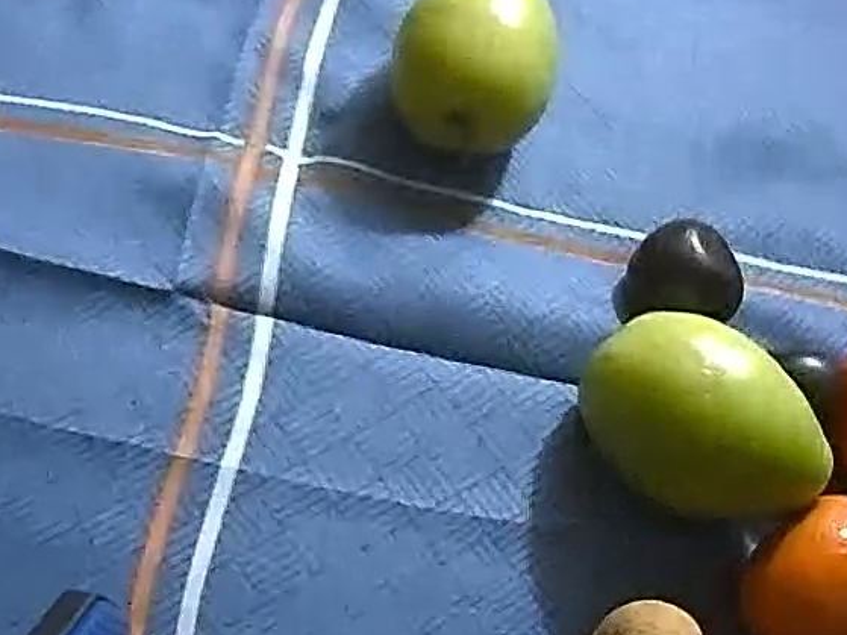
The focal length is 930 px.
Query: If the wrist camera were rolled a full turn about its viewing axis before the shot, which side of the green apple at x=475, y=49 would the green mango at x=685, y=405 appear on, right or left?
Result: right
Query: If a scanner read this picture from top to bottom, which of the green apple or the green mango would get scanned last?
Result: the green mango
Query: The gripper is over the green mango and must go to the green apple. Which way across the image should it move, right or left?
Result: left
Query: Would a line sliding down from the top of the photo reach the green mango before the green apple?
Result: no
